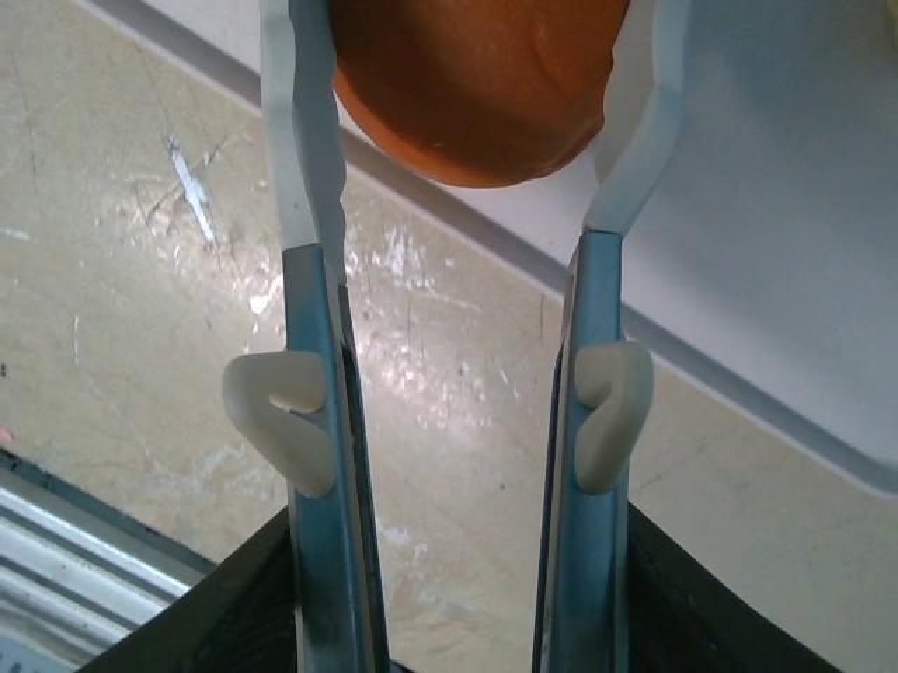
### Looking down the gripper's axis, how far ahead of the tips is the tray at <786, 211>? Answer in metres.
0.112 m.

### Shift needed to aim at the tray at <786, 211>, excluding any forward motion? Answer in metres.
Right: 0.109 m; up: 0.025 m.

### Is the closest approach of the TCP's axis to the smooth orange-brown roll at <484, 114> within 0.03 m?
No.

